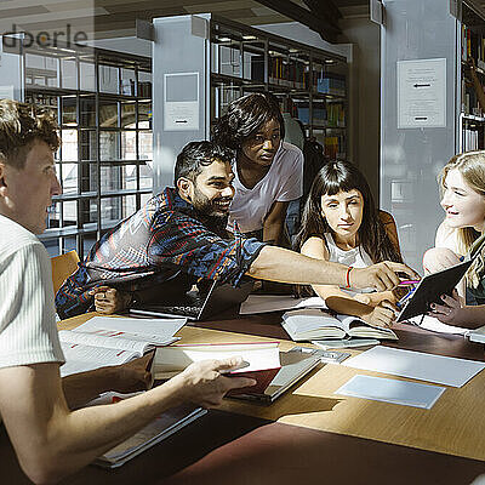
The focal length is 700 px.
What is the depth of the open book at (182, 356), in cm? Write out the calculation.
Edge pixels: (152, 370), (281, 367)
Actual span ≈ 30.9 cm
Apparent span = √((281 - 152)² + (370 - 367)²) = 129 px
Distance = focal length × actual span / apparent span = 700 × 30.9 / 129 = 167.7 cm
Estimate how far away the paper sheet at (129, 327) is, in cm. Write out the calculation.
Edge pixels: (77, 326), (179, 330)
Actual span ≈ 33.4 cm
Apparent span = √((179 - 77)² + (330 - 326)²) = 102 px
Distance = focal length × actual span / apparent span = 700 × 33.4 / 102 = 229.2 cm
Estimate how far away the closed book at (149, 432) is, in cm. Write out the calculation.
Edge pixels: (101, 467), (201, 407)
Actual span ≈ 23.6 cm
Apparent span = √((201 - 101)² + (467 - 407)²) = 117 px
Distance = focal length × actual span / apparent span = 700 × 23.6 / 117 = 141.2 cm
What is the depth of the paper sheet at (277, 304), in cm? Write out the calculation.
Edge pixels: (241, 305), (325, 305)
Actual span ≈ 32.7 cm
Apparent span = 325 - 241 = 84 px
Distance = focal length × actual span / apparent span = 700 × 32.7 / 84 = 272.5 cm
